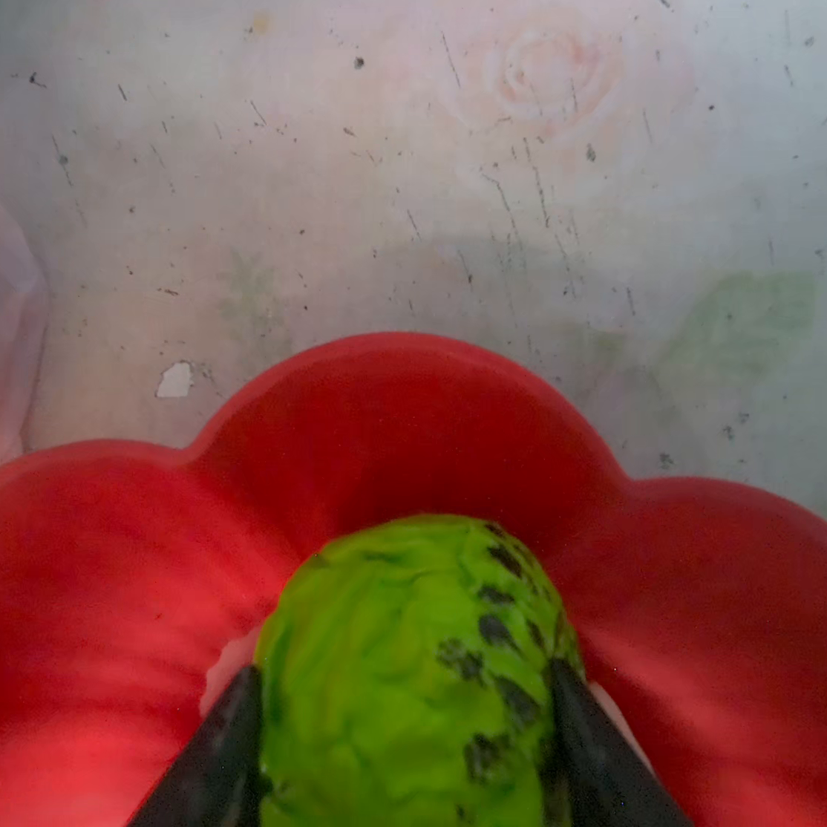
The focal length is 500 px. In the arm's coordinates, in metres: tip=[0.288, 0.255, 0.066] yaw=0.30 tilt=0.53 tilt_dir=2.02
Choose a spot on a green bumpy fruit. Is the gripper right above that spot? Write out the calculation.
Green bumpy fruit: at (412, 669)
Where the gripper would land: (391, 688)
Error right in the picture: about 0.005 m
Error up in the picture: about 0.012 m
Picture right, in the arm's axes = (cos(yaw), sin(yaw)) = (cos(0.30), sin(0.30)) = (0.955, 0.296)
Picture up, in the arm's axes = (-sin(yaw), cos(yaw)) = (-0.296, 0.955)
Move = error right * picture right + error up * picture up = 0.005 * (0.955, 0.296) + 0.012 * (-0.296, 0.955) = (0.001, 0.013) m
New position = tip + move = (0.288, 0.255) + (0.001, 0.013) = (0.289, 0.268) m
Distance to move = sqrt(0.001^2 + 0.013^2) = 0.013 m
Lined up (within 0.02 m)? 0.013 < 0.02, so yes
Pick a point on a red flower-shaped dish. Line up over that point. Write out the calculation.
Red flower-shaped dish: at (59, 591)
Where the gripper would land: (391, 688)
Error right in the picture: about -0.079 m
Error up in the picture: about 0.010 m
Picture right, in the arm's axes = (cos(yaw), sin(yaw)) = (cos(0.30), sin(0.30)) = (0.955, 0.296)
Picture up, in the arm's axes = (-sin(yaw), cos(yaw)) = (-0.296, 0.955)
Move = error right * picture right + error up * picture up = -0.079 * (0.955, 0.296) + 0.010 * (-0.296, 0.955) = (-0.078, -0.014) m
New position = tip + move = (0.288, 0.255) + (-0.078, -0.014) = (0.210, 0.241) m
Distance to move = sqrt((-0.078)^2 + (-0.014)^2) = 0.079 m
Lined up before moving (within 0.02 m)? 0.079 >= 0.02, so no
